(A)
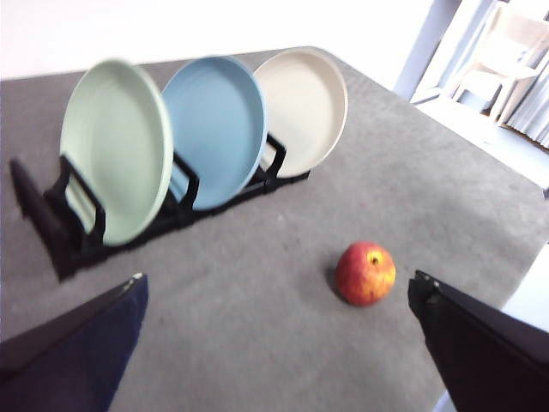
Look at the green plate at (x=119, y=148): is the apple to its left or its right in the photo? right
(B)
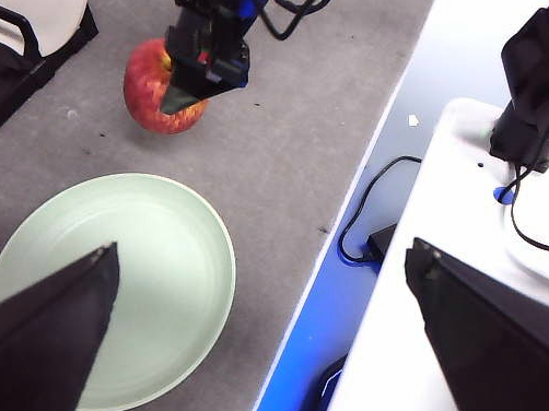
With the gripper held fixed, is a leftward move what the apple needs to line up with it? no
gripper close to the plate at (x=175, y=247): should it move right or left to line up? left
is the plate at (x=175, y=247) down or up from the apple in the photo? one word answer down
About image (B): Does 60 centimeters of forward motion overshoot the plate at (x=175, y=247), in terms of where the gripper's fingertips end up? yes
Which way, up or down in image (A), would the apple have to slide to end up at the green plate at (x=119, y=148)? up
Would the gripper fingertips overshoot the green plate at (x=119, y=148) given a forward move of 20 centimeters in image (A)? no
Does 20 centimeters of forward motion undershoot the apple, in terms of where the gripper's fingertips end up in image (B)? yes
